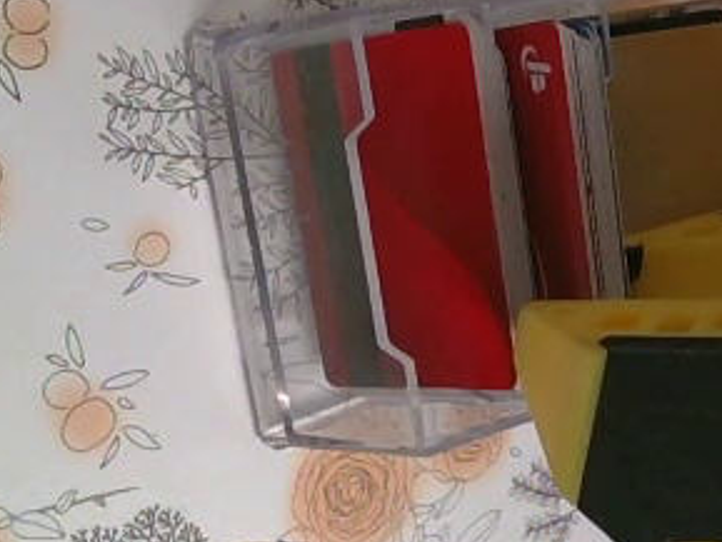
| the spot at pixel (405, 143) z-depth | 21 centimeters. |
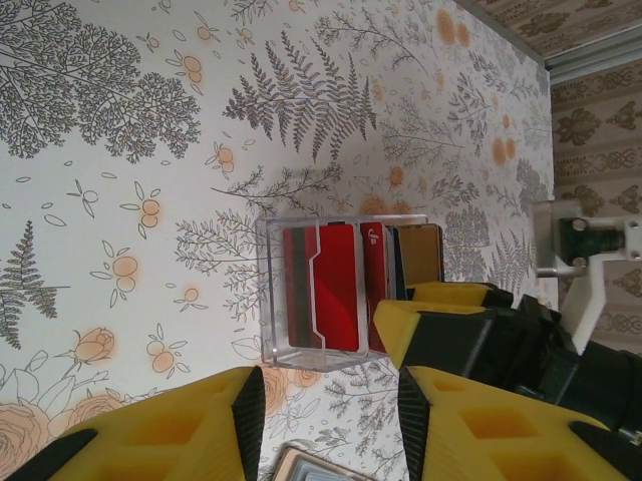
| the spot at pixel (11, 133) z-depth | 19 centimeters. |
